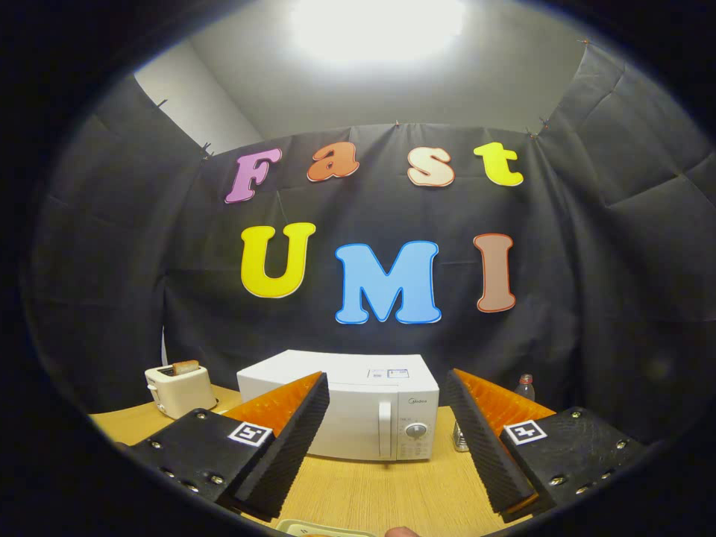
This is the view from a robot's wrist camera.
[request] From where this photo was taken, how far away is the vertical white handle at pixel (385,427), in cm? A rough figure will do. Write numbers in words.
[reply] Thirty-five centimetres
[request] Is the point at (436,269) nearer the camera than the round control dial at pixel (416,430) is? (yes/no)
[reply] No
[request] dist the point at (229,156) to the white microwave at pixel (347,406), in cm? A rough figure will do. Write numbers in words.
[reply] One hundred thirty-six centimetres
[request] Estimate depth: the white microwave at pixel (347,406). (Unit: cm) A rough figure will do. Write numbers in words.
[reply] Thirty-six centimetres
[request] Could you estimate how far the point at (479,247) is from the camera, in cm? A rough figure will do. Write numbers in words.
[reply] Seventy-three centimetres
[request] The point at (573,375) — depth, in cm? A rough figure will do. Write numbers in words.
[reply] Fifty centimetres
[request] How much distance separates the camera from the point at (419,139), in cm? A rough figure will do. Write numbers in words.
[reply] Eighty-seven centimetres
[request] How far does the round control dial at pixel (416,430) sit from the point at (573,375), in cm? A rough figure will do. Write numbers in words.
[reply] Sixty-five centimetres
